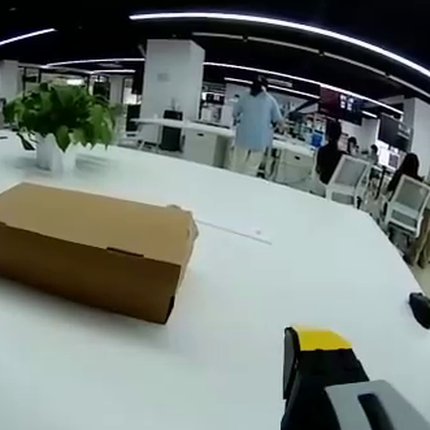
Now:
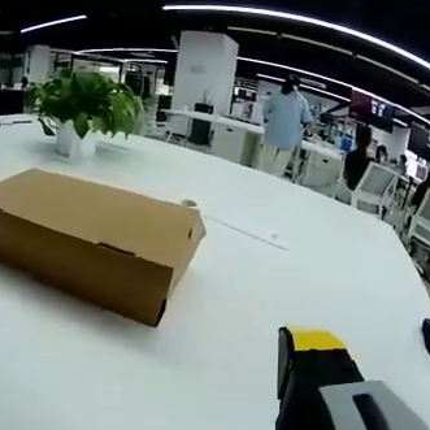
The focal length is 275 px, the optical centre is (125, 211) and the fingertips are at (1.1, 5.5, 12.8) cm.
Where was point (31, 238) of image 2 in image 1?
[33, 249]
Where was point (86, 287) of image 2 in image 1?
[91, 293]
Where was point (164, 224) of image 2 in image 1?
[164, 227]
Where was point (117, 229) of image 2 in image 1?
[120, 234]
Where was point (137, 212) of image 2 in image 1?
[135, 218]
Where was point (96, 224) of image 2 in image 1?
[99, 231]
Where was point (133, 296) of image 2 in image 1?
[140, 297]
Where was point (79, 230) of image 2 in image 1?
[85, 237]
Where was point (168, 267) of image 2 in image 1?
[176, 265]
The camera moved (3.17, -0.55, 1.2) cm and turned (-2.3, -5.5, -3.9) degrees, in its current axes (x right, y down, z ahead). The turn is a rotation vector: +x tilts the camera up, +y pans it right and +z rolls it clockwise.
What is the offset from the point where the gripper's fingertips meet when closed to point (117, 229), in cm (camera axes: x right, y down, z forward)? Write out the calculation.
Match in image 1: (120, 234)
Lens distortion: small
Without the rotation = (120, 234) rotated by (2.3, 5.5, 3.9) degrees = (145, 223)
Disparity in x = 145 − 117 = 28 px
Pixels from centre = 145 − 125 = 20 px
Depth = (focal length × move right − pixels from centre × move ahead) / disparity = (275 × 3.17 − 20 × 1.2) / 28 = (871.75 − 24) / 28 = 847.75 / 28 = 30.3 cm
Right of the camera = (x − centre x) × depth / focal length = (117 − 125) × 30.3 / 275 = -0.9 cm
Down from the camera = (y − centre y) × depth / focal length = (229 − 211) × 30.3 / 275 = 2.0 cm
Offset = (right, down, depth) − fingertips = (-0.9, 2.0, 30.3) − (1.1, 5.5, 12.8) = (-2.0, -3.5, 17.5) cm
Would closing now pinch that exact spot? no
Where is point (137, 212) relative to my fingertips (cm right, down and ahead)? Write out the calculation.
Match in image 1: (135, 218)
Lens distortion: small
Without the rotation = (135, 218) rotated by (2.3, 5.5, 3.9) degrees = (161, 209)
Disparity in x = 161 − 137 = 24 px
Pixels from centre = 161 − 125 = 36 px
Depth = (focal length × move right − pixels from centre × move ahead) / disparity = (275 × 3.17 − 36 × 1.2) / 24 = (871.75 − 43.2) / 24 = 828.55 / 24 = 34.5 cm
Right of the camera = (x − centre x) × depth / focal length = (137 − 125) × 34.5 / 275 = 1.5 cm
Down from the camera = (y − centre y) × depth / focal length = (212 − 211) × 34.5 / 275 = 0.1 cm
Offset = (right, down, depth) − fingertips = (1.5, 0.1, 34.5) − (1.1, 5.5, 12.8) = (0.4, -5.4, 21.7) cm
Would closing now pinch that exact spot? no
